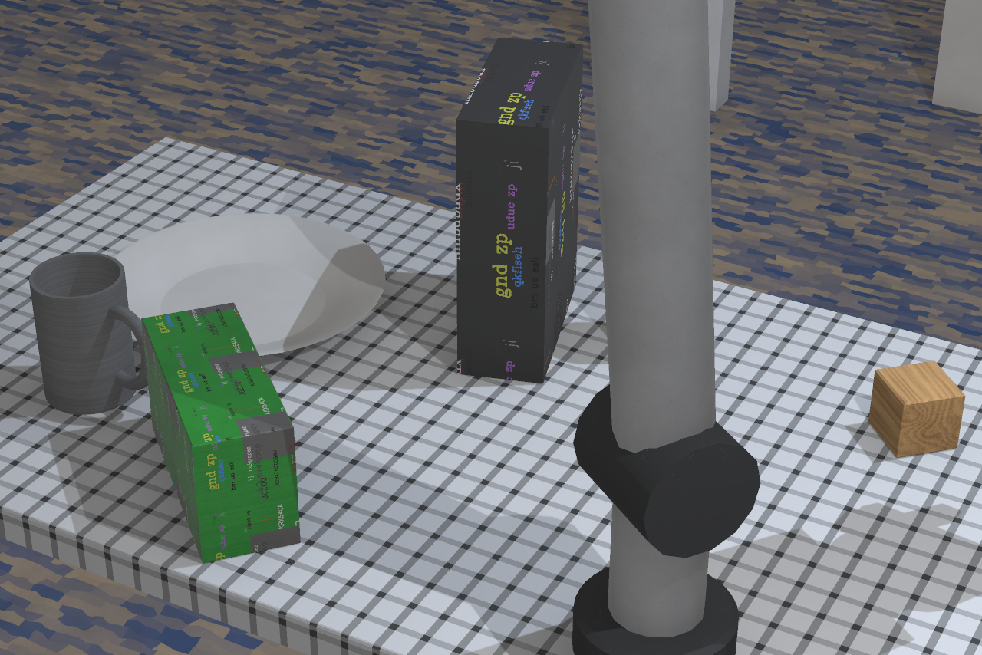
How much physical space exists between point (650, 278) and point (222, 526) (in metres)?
0.384

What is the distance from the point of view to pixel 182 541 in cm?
128.0

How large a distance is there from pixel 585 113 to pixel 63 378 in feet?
7.149

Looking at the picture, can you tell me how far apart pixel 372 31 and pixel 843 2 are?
3.173 ft

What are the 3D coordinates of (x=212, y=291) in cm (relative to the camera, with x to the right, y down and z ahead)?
(-22.5, -2.9, 155.2)

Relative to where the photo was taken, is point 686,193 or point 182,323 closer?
point 686,193

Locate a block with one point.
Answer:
(916, 409)

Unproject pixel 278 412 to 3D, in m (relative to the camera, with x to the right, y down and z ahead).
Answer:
(-0.137, 0.055, 1.243)

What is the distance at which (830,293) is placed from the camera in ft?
9.615

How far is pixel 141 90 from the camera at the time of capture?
3.552m

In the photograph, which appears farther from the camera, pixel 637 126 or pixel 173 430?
pixel 173 430

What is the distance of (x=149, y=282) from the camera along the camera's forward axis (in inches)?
61.13

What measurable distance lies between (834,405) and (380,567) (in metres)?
0.379

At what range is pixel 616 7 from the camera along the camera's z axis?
3.052 ft

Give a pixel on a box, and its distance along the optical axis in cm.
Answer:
(517, 208), 137.1 cm

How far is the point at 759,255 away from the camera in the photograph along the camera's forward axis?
302.9cm

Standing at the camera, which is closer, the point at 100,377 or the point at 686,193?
the point at 686,193

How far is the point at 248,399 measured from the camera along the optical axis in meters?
1.255

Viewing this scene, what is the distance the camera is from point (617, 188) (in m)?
0.990
